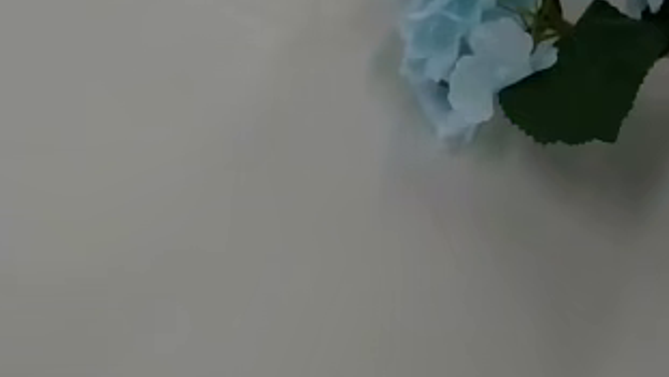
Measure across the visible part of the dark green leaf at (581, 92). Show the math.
Physical span ≈ 7.7 cm
Edges: (535, 138), (652, 24)
Apparent span = √((652 − 535)² + (138 − 24)²) = 163 px
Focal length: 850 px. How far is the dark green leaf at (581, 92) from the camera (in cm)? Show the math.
Distance = focal length × physical span ÷ apparent span = 850 × 7.7 ÷ 163 = 40.2 cm
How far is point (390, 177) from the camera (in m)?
0.448
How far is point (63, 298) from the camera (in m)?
0.396
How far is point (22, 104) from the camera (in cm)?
44.0
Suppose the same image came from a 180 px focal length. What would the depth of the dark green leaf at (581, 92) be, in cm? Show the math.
Distance = focal length × physical span ÷ apparent span = 180 × 7.7 ÷ 163 = 8.5 cm
